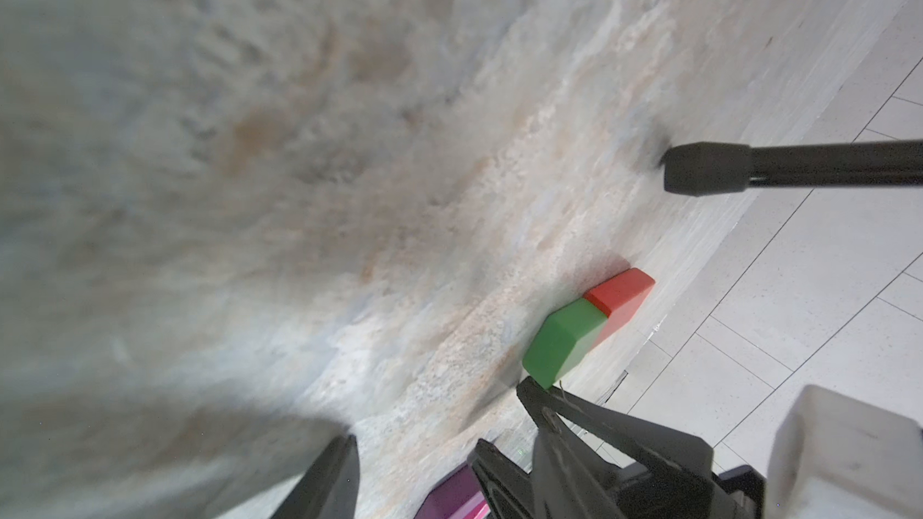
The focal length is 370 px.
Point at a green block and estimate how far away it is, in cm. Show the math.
Location: (569, 331)
Edges: (531, 375), (593, 305)
Size in the image = √((593 - 531)² + (375 - 305)²) = 94 px
Real size ≈ 4.0 cm
Distance from the camera = focal length · real size / size in the image = 370 · 4.0 / 94 = 15.7 cm
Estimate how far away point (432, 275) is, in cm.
8.0
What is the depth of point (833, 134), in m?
0.491
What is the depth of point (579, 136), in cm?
9.0
